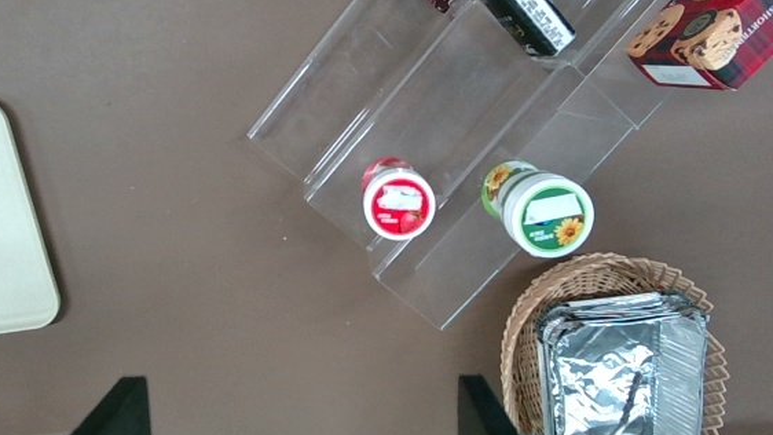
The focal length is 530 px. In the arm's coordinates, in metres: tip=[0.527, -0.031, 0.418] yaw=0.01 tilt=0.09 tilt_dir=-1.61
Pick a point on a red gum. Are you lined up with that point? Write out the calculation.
Red gum: at (398, 201)
Spot straight below the gripper: (332, 170)
Gap right in the picture ≈ 0.052 m
Gap up in the picture ≈ -0.006 m
Picture right, in the arm's axes = (cos(yaw), sin(yaw)) = (cos(0.01), sin(0.01)) = (1.000, 0.010)
Picture up, in the arm's axes = (-sin(yaw), cos(yaw)) = (-0.010, 1.000)
Move = gap right · picture right + gap up · picture up = 0.052 · (1.000, 0.010) + (-0.006) · (-0.010, 1.000) = (0.052, -0.005) m
Goal = tip + move = (0.527, -0.031) + (0.052, -0.005) = (0.579, -0.036) m
Length of the move = √(0.052² + (-0.005)²) = 0.052 m
Lined up (within 0.02 m)? 0.052 ≥ 0.02, so no
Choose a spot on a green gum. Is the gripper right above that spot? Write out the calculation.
Green gum: at (542, 209)
Spot straight below the gripper: (332, 170)
Gap right in the picture ≈ 0.141 m
Gap up in the picture ≈ 0.001 m
Picture right, in the arm's axes = (cos(yaw), sin(yaw)) = (cos(0.01), sin(0.01)) = (1.000, 0.010)
Picture up, in the arm's axes = (-sin(yaw), cos(yaw)) = (-0.010, 1.000)
Move = gap right · picture right + gap up · picture up = 0.141 · (1.000, 0.010) + 0.001 · (-0.010, 1.000) = (0.141, 0.002) m
Goal = tip + move = (0.527, -0.031) + (0.141, 0.002) = (0.668, -0.029) m
Length of the move = √(0.141² + 0.002²) = 0.141 m
Lined up (within 0.02 m)? 0.141 ≥ 0.02, so no
